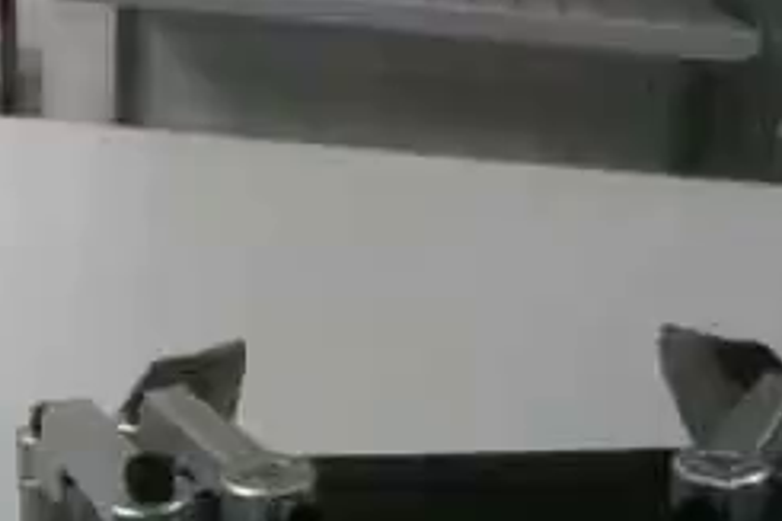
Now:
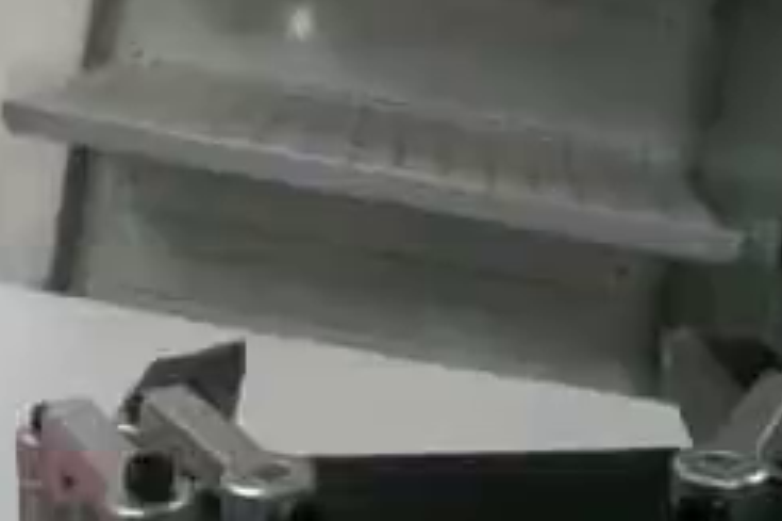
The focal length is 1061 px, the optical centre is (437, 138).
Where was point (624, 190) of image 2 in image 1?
[646, 2]
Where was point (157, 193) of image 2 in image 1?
[205, 44]
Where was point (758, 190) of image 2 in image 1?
out of view
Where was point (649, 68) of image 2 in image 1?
out of view
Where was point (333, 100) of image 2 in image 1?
out of view
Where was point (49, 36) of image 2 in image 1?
out of view
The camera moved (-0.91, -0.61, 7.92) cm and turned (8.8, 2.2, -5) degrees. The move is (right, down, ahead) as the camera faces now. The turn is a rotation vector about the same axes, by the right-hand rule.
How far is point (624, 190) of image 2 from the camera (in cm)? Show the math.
In image 1: (646, 2)
Lens distortion: small
With the camera's turn undone = (646, 2) rotated by (-8.8, -2.2, 5) degrees = (607, 183)
Parallax in x = 607 − 624 = -17 px
Pixels from centre = 607 − 437 = 170 px
Depth = (focal length × move right − pixels from centre × move ahead) ÷ parallax = (1061 × (-0.91) − 170 × 7.92) ÷ (-17) = (-965.51 − 1346.4) ÷ (-17) = -2311.91 ÷ (-17) = 136.0 cm
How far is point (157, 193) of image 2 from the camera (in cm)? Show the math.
In image 1: (205, 44)
Lens distortion: small
With the camera's turn undone = (205, 44) rotated by (-8.8, -2.2, 5) degrees = (165, 185)
Parallax in x = 165 − 157 = 8 px, too small to triangulate
Depth by eye ≈ 162.1 cm
